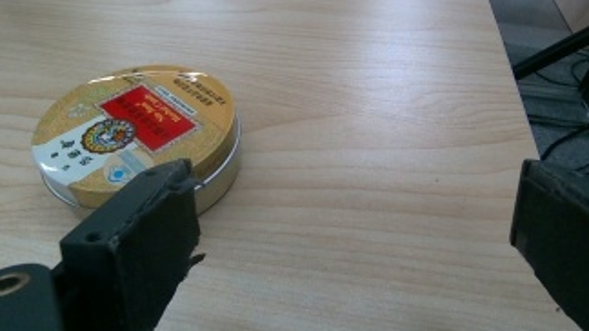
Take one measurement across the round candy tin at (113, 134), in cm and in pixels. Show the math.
Real span: about 7.0 cm
Endpoints: (35, 131), (238, 141)
Span in pixels = sqrt((238 - 35)^2 + (141 - 131)^2) = 203 px
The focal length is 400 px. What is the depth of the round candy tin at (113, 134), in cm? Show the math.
Distance from the camera = focal length * real span / span in pixels = 400 * 7.0 / 203 = 13.8 cm
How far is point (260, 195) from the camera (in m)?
0.151
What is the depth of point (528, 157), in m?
0.170
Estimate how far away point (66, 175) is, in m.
0.124
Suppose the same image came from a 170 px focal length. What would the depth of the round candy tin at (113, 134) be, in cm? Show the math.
Distance from the camera = focal length * real span / span in pixels = 170 * 7.0 / 203 = 5.9 cm
